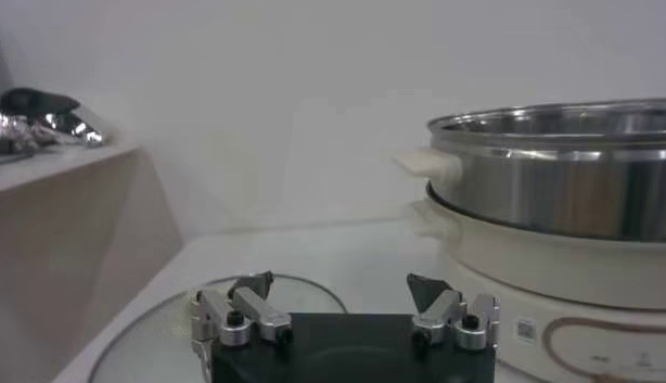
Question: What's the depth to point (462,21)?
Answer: 64.2 cm

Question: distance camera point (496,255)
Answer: 30.6 cm

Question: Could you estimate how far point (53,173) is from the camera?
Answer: 48.0 cm

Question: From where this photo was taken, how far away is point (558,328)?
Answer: 28.4 cm

